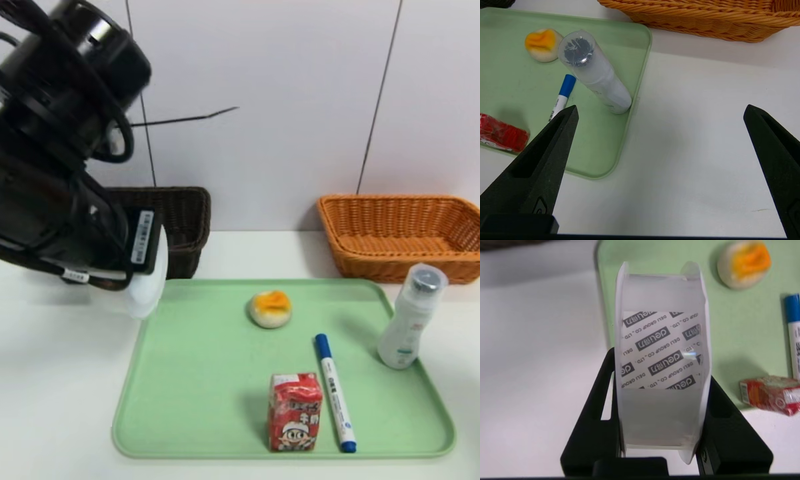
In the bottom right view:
**Check which of the tape roll seen at (662, 350) and the spot at pixel (549, 331) is farther from the camera. Reply in plain English.**
That would be the spot at pixel (549, 331).

**What's the camera depth reading for the spot at pixel (648, 396)? Reply in plain English.**
8.3 cm or so.

**Would the spot at pixel (599, 273) be more than 16 cm from the camera in this shot? (yes/no)**
yes

**If I'm looking through this camera, how far away is the spot at pixel (705, 259)? Reply in plain English.**
Roughly 30.1 cm.

**How far is the spot at pixel (796, 323) from where the picture was taken? Reply in plain English.**
Maybe 29.5 cm.

**Camera-to-spot at pixel (549, 250) range? Reply in plain English.**
29.3 cm or so.

**The spot at pixel (521, 287) closer than 10 cm to the lens? (yes/no)**
no

